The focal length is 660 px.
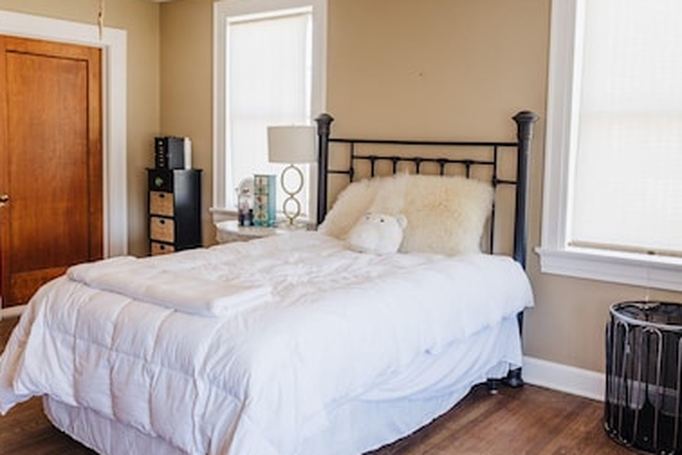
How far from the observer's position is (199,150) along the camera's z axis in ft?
17.5

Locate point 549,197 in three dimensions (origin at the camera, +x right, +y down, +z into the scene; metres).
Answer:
(1.12, -0.16, 3.51)

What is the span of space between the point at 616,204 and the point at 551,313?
680 mm

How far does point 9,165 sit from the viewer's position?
4.81m

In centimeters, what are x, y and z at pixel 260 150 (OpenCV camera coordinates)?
(-59, -57, 494)

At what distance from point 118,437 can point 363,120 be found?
245 cm

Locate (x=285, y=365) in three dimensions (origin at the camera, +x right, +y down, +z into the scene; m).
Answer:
(-0.17, 0.43, 2.10)

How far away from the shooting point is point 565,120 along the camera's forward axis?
3.43m

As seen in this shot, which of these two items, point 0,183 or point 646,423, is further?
point 0,183

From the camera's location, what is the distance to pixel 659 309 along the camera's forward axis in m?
3.15

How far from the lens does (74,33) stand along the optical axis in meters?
4.93

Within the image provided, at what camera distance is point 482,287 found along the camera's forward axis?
10.2 feet

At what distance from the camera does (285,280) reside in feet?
9.18

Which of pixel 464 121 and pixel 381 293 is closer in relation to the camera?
pixel 381 293

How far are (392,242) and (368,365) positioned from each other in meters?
1.16

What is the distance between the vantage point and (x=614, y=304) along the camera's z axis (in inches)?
131

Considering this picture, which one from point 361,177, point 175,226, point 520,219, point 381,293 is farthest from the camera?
point 175,226

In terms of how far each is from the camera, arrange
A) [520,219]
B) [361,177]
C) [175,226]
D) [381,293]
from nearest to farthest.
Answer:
[381,293], [520,219], [361,177], [175,226]

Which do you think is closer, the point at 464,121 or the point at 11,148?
the point at 464,121

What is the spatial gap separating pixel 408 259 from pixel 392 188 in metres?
0.67

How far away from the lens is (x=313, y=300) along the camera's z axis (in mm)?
2419

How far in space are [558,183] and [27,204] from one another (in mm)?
3744

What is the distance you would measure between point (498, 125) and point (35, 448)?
2.75 m
